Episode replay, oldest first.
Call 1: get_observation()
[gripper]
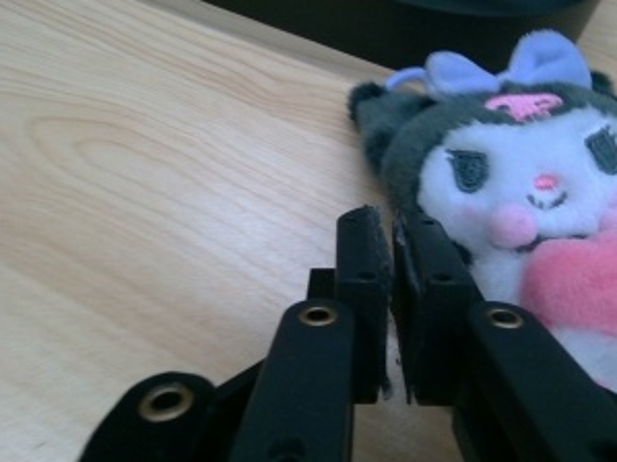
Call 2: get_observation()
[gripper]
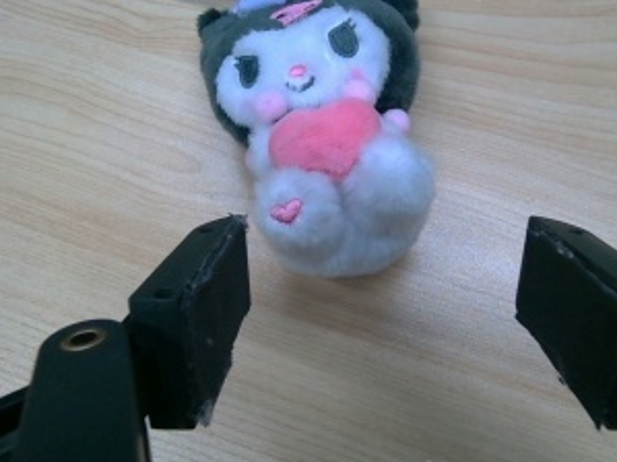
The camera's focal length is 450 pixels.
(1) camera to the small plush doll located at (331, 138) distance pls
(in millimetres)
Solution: 115 mm.
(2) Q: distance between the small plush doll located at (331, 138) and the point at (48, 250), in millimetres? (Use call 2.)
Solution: It comes to 117 mm.
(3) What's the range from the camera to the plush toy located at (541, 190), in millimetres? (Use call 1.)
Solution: Maybe 95 mm.
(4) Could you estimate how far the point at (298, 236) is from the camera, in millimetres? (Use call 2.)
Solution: Its depth is about 112 mm.
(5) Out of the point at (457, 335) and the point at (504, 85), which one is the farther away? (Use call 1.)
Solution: The point at (504, 85) is farther.
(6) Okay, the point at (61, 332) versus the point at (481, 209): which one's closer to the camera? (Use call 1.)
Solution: The closer one is the point at (481, 209).
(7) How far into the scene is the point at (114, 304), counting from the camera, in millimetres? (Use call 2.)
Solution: It's roughly 160 mm from the lens.
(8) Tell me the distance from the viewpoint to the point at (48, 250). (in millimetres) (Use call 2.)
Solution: It's about 170 mm away.
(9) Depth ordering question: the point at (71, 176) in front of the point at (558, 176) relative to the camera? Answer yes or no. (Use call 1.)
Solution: No.
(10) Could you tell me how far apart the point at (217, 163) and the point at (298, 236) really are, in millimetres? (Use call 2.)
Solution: approx 79 mm
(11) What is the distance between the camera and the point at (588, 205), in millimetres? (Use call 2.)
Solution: It's 158 mm away.
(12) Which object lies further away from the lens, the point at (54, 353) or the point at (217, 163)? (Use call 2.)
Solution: The point at (217, 163) sits farther back.
